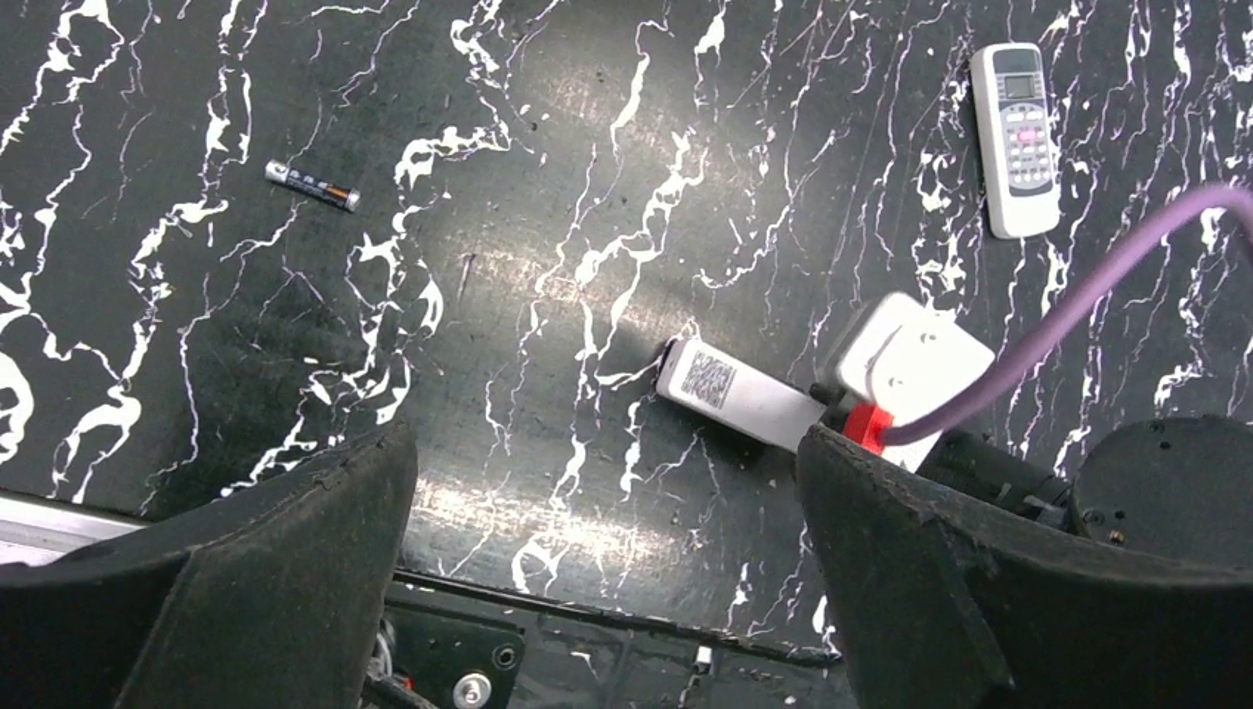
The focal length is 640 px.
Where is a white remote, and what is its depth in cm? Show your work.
Pixel: (1006, 67)
Opposite edges: (1002, 45), (1029, 235)
Apparent size = sqrt((1029 - 1002)**2 + (235 - 45)**2) = 192 px
Actual size ~ 13.3 cm
Distance from the camera = focal length * actual size / apparent size = 640 * 13.3 / 192 = 44.3 cm
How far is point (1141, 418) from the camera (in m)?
0.519
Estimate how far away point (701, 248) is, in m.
0.385
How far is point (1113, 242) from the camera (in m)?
0.502
